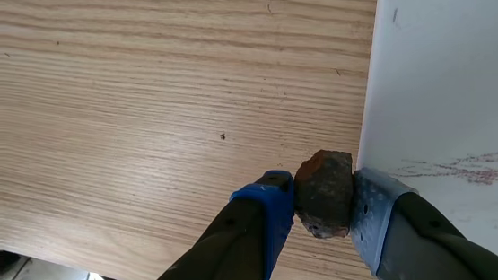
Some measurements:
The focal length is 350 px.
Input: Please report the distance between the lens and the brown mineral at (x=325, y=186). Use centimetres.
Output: Close to 12.4 centimetres.
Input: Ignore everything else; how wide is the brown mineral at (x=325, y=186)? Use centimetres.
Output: 2.1 centimetres
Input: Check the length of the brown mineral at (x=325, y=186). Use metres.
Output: 0.034 metres end to end.
